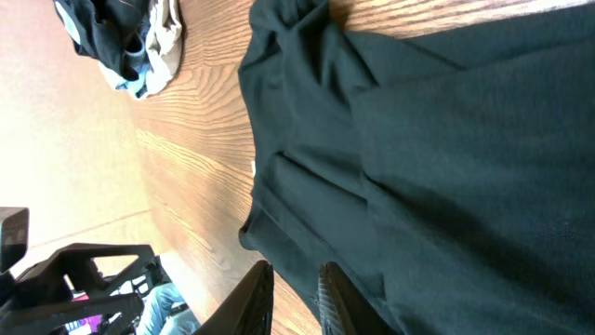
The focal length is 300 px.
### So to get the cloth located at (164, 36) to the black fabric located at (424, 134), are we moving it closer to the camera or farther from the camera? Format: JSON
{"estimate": "closer"}

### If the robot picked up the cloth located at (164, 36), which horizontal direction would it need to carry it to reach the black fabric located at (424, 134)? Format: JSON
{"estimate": "right"}

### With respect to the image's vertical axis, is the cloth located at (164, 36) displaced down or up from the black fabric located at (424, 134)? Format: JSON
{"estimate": "up"}

